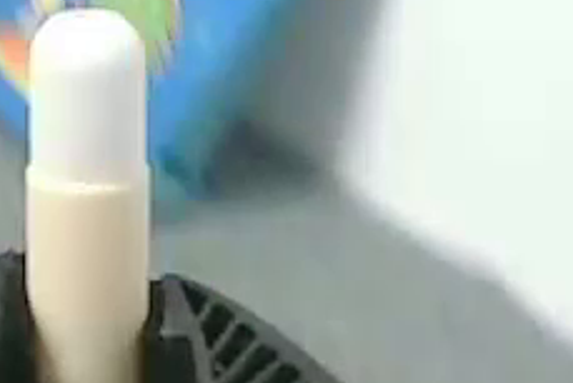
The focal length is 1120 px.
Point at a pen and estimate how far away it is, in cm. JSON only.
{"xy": [88, 206], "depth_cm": 12.3}
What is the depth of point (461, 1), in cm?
57.1
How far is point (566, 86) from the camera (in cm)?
53.5
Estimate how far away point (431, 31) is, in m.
0.589
